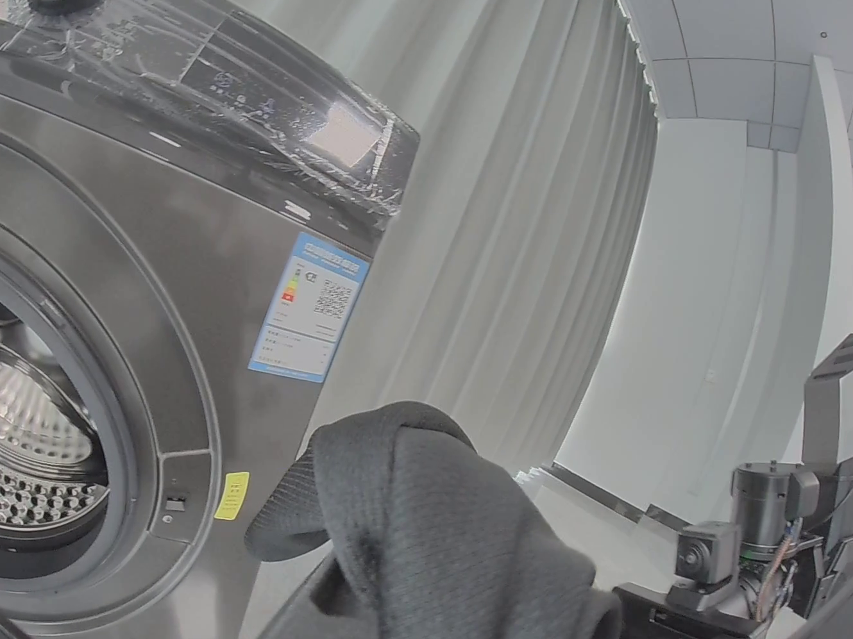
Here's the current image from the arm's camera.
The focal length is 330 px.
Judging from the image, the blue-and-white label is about 0.110 metres long.
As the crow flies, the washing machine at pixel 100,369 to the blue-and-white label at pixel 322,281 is 0.175 metres.
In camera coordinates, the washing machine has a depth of 0.174 metres.
